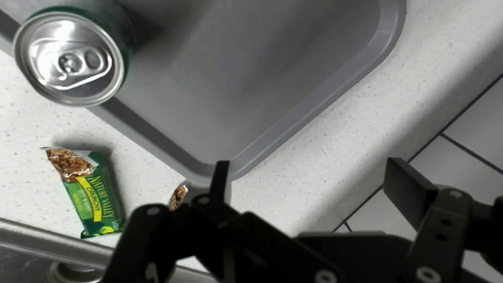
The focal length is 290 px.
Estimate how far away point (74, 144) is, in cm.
29.8
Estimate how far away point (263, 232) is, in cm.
8.7
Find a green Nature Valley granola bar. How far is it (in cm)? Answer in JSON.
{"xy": [79, 164], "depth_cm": 29.2}
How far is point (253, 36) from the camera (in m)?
0.287
